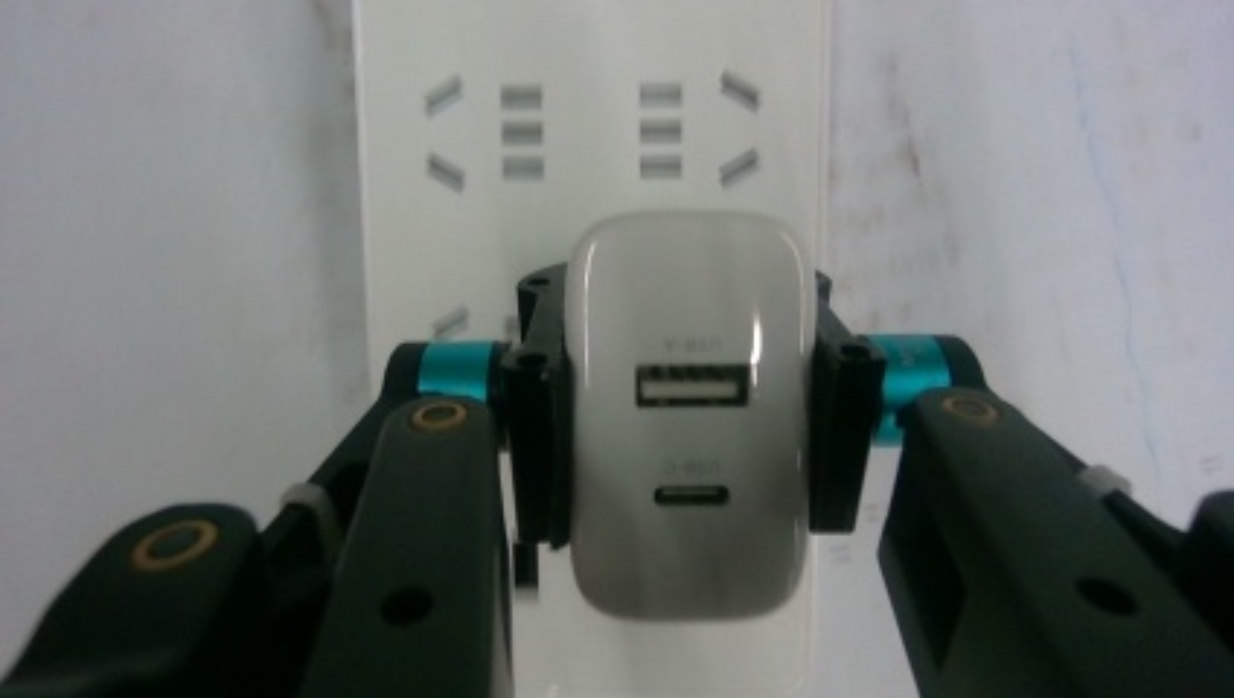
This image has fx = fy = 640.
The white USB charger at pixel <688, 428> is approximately 1.2 in in width.
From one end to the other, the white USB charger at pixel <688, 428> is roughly 2.3 in.
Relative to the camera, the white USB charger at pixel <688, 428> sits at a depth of 3.4 in.
